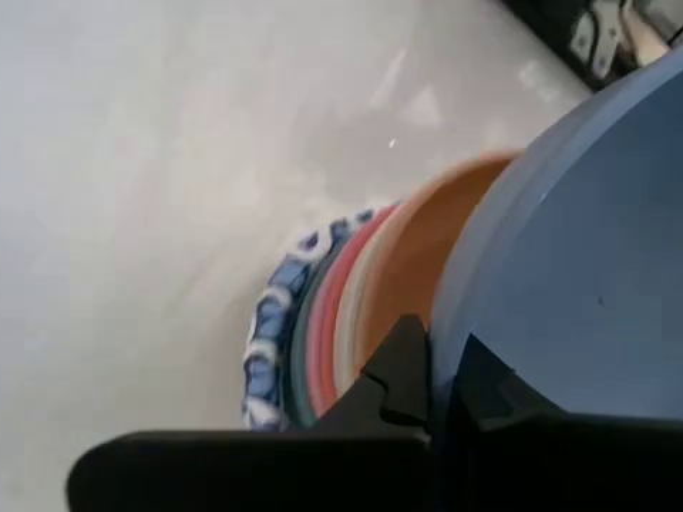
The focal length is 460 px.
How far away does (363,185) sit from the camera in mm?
380

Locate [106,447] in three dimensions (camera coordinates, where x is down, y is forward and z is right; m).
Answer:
(0.014, 0.035, -0.017)

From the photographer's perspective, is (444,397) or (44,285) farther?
(44,285)

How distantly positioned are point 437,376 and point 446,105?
1.337 feet

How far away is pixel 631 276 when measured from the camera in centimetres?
12.5

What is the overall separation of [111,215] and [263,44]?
19.0cm

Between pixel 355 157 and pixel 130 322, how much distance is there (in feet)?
0.70

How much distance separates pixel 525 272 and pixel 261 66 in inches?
12.58

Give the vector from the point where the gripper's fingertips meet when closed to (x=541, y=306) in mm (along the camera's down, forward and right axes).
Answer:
(-5, 11, 36)

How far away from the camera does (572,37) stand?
17.47 inches

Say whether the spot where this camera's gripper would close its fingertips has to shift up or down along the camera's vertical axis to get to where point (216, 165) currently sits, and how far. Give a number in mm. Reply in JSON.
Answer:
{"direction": "up", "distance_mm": 83}

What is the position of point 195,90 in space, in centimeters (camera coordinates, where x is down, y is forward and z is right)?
(-12.1, 33.9, -10.6)

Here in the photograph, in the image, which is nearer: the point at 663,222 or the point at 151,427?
the point at 663,222

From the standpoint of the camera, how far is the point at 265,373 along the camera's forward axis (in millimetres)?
218

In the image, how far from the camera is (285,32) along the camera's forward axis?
1.284ft

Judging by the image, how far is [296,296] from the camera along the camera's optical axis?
0.23m

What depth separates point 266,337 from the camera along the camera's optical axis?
0.23 metres

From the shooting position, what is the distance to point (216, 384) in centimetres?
28.1

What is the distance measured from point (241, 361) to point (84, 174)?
0.490ft

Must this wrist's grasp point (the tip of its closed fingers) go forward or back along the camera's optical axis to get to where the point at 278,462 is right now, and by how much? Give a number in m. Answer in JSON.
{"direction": "back", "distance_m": 0.074}

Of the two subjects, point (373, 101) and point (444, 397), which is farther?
point (373, 101)

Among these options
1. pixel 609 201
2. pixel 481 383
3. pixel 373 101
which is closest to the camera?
pixel 481 383

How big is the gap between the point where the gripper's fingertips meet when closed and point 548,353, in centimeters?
4.4

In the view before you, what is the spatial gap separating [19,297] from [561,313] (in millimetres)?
267

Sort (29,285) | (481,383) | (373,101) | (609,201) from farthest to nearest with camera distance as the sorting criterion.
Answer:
(373,101), (29,285), (609,201), (481,383)

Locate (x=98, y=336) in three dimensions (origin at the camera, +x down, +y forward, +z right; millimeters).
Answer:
(45, 263, -135)

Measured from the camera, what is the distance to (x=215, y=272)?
0.999 ft
